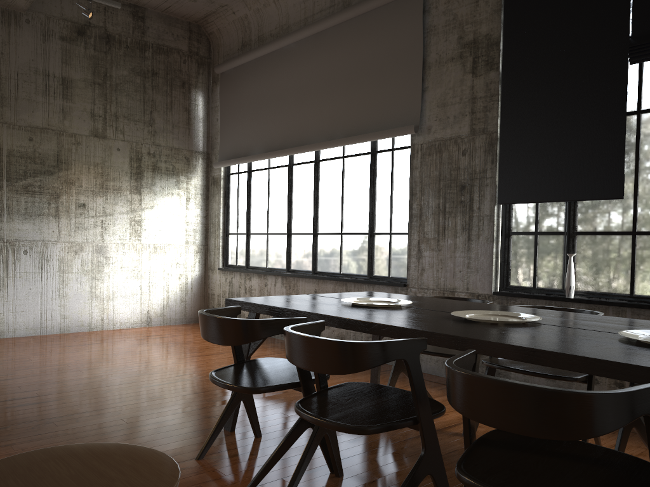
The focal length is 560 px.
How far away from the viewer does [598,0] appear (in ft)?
16.4

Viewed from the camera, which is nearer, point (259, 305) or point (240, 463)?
point (240, 463)

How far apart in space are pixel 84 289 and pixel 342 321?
261 inches

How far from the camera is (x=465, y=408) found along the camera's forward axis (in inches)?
78.5

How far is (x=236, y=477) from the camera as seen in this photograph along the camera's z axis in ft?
11.2

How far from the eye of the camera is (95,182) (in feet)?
28.8

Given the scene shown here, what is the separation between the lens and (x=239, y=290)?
30.7 feet

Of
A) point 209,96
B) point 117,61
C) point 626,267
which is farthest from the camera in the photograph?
point 209,96

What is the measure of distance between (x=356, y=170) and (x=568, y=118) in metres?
2.88

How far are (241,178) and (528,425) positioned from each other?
8.18m

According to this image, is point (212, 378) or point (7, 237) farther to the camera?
point (7, 237)

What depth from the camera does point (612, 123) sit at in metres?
4.90

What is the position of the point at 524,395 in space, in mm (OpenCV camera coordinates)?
(643, 431, 1812)

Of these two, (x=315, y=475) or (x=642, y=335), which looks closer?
(x=642, y=335)

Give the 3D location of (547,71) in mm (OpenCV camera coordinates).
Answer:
(2114, -1810, 5346)

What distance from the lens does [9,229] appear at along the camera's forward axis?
26.3ft

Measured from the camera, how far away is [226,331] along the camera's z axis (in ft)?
10.8

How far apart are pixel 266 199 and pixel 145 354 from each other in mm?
3137

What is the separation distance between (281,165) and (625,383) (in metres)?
5.61

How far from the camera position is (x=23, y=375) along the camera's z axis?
584 centimetres

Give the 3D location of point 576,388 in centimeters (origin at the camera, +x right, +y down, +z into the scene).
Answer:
(229, 116, 512)

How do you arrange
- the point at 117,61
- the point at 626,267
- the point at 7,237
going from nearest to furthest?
the point at 626,267 < the point at 7,237 < the point at 117,61

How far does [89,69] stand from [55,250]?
283 cm
